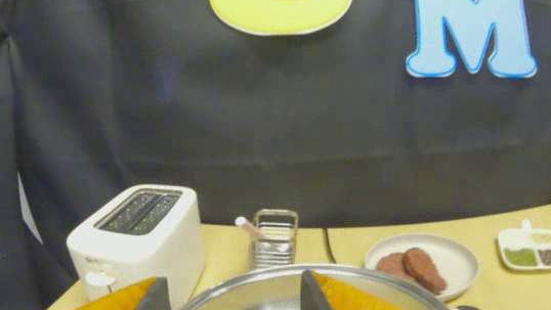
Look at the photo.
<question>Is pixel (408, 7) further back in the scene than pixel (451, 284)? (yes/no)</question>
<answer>Yes.</answer>
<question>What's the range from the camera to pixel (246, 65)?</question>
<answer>62.4 cm.</answer>
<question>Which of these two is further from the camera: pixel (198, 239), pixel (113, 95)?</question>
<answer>Pixel (113, 95).</answer>
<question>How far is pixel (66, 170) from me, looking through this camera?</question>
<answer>69.2 cm.</answer>
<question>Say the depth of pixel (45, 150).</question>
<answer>67.3 cm.</answer>
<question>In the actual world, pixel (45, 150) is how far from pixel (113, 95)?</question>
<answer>26.2 cm.</answer>
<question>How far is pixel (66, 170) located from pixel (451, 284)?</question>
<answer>87.1 cm.</answer>
